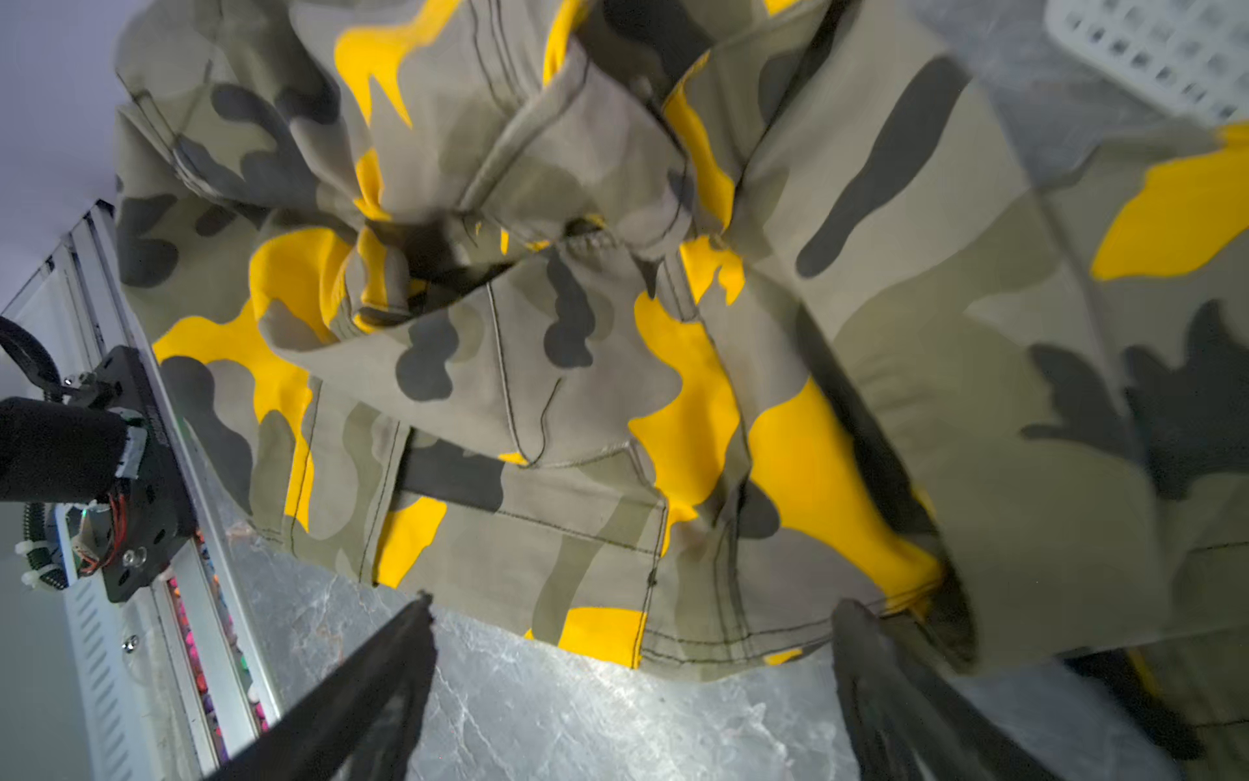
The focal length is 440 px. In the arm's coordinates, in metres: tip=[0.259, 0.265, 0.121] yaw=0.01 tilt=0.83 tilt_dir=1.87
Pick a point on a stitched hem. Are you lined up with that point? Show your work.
Stitched hem: pixel (710, 643)
Going straight down, the gripper lands at: (694, 582)
Gap right in the picture ≈ 0.005 m
Gap up in the picture ≈ -0.020 m
Picture right, in the arm's axes = (cos(yaw), sin(yaw)) = (cos(0.01), sin(0.01)) = (1.000, 0.010)
Picture up, in the arm's axes = (-sin(yaw), cos(yaw)) = (-0.010, 1.000)
Move = gap right * picture right + gap up * picture up = 0.005 * (1.000, 0.010) + (-0.020) * (-0.010, 1.000) = (0.005, -0.020) m
Goal = tip + move = (0.259, 0.265) + (0.005, -0.020) = (0.264, 0.245) m
Length of the move = sqrt(0.005^2 + (-0.020)^2) = 0.021 m
Lined up (within 0.02 m)? 0.021 >= 0.02, so no
